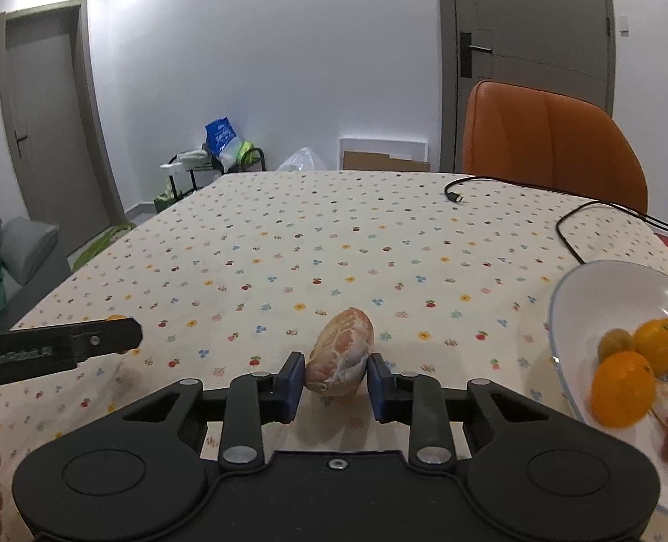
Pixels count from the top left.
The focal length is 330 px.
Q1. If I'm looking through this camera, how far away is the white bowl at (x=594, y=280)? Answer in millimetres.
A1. 178 millimetres

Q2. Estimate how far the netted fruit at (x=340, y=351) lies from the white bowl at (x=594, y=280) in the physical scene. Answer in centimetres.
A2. 18.6 centimetres

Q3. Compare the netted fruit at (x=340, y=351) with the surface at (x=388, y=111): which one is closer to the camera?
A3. the netted fruit at (x=340, y=351)

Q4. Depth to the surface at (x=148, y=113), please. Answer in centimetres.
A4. 193.2 centimetres

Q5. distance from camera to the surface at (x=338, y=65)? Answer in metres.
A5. 1.450 metres

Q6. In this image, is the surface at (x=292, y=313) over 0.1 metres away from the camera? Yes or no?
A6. yes

